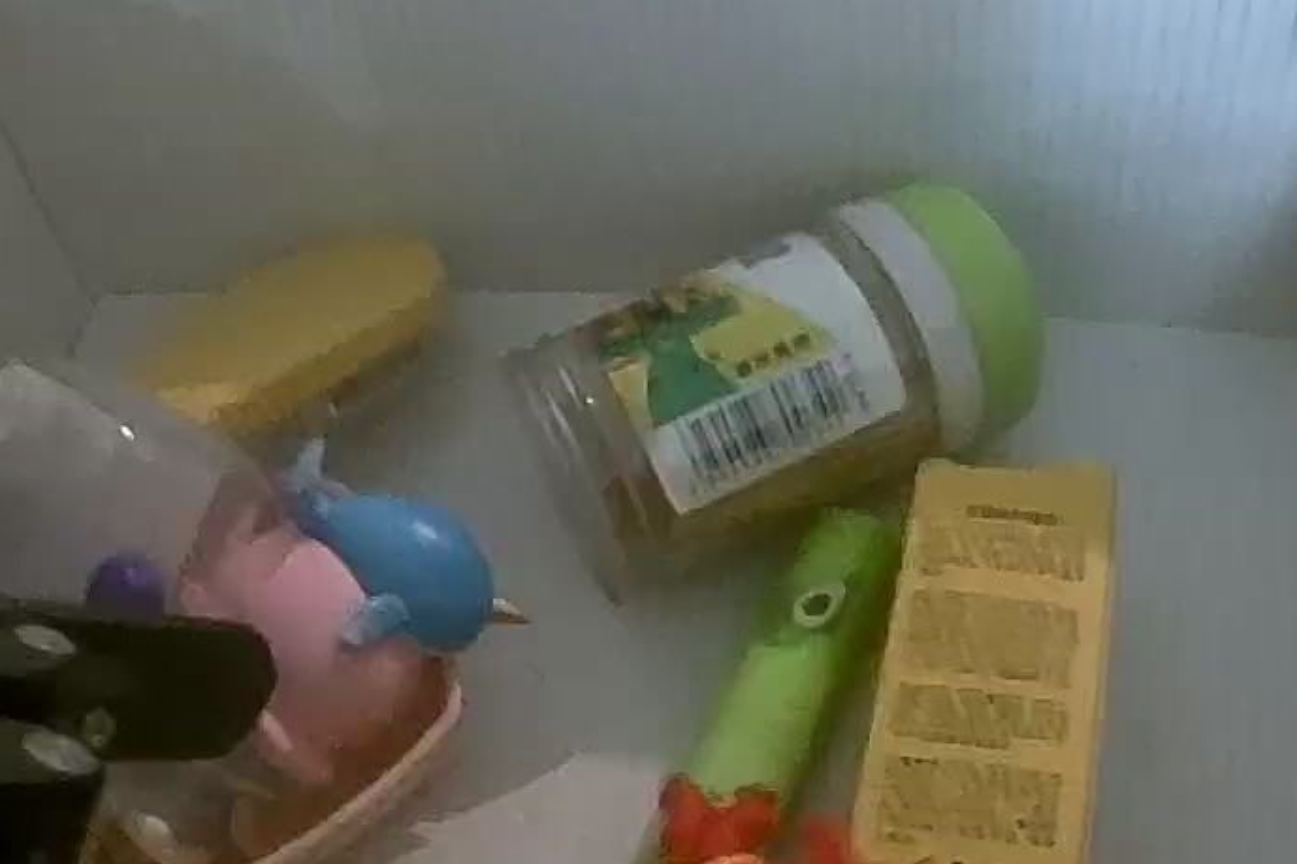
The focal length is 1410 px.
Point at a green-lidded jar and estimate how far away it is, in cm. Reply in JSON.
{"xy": [782, 409], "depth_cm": 21.0}
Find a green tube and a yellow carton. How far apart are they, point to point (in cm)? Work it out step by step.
Green tube: pixel (782, 671), depth ≈ 21.3 cm
Yellow carton: pixel (989, 693), depth ≈ 19.1 cm
Difference in the image plane ≈ 2.9 cm
Depth difference = 21.3 - 19.1 = 2.2 cm
Distance = sqrt(difference in the image plane^2 + depth difference^2) = sqrt(2.9^2 + 2.2^2) = 3.6 cm
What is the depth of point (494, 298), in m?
0.275
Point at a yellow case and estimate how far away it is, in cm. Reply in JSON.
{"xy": [298, 324], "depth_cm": 23.7}
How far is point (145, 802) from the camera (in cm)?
19.4
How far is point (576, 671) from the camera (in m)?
0.232
